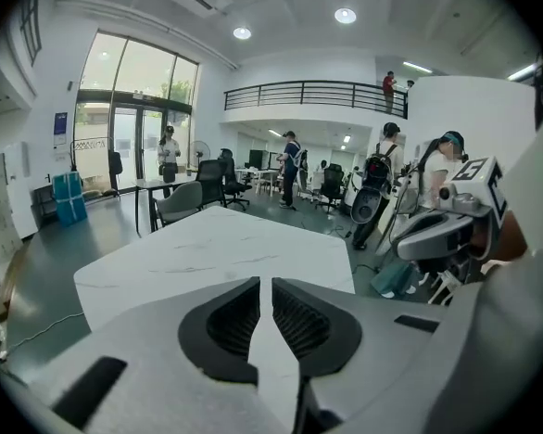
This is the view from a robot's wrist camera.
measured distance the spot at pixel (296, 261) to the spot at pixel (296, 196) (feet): 14
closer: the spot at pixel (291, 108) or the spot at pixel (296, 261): spot at pixel (296, 261)
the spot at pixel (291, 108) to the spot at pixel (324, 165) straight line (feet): 7
